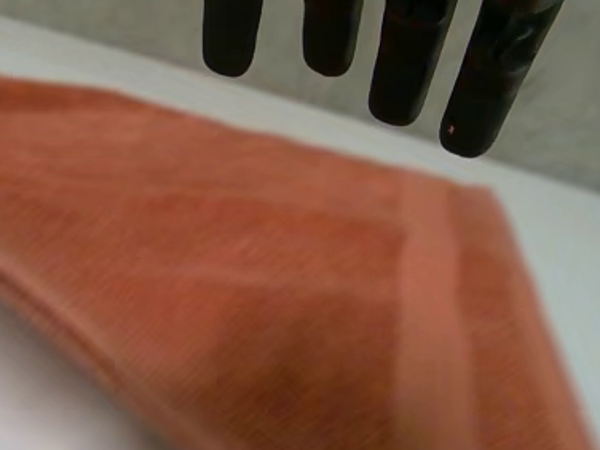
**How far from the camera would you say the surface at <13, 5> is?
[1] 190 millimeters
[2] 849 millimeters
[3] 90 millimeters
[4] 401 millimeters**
2

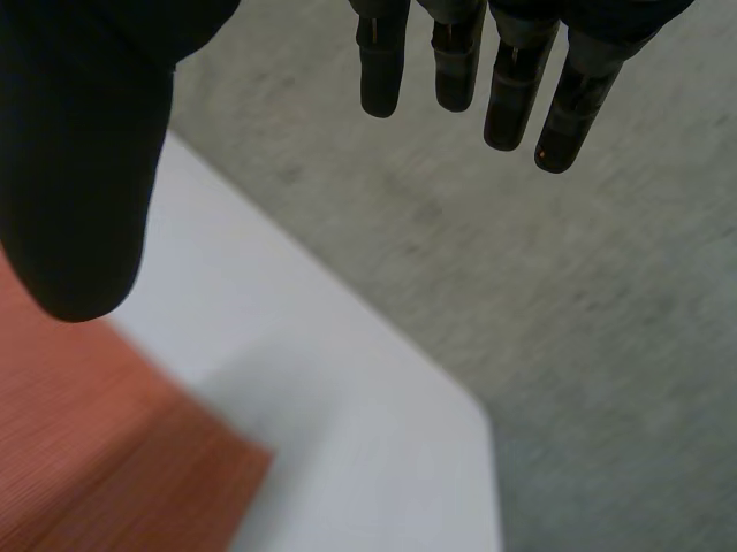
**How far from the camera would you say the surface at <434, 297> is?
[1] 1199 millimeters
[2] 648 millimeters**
2

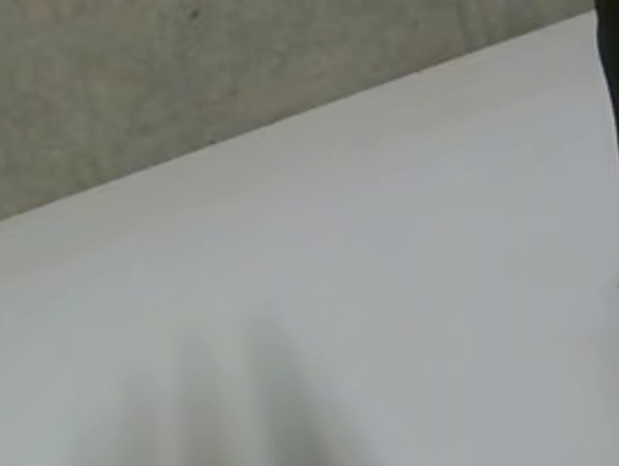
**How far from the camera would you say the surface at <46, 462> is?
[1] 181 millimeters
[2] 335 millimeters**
2

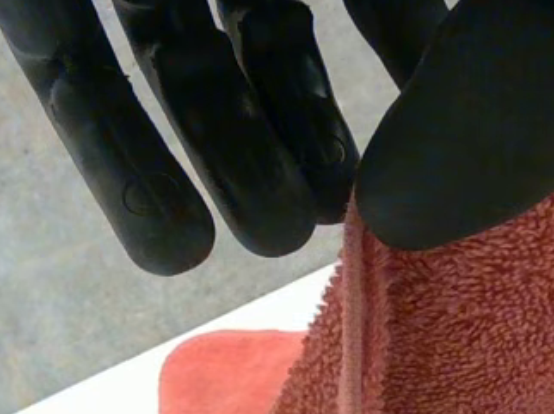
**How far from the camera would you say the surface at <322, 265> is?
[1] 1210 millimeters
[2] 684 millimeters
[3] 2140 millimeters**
2

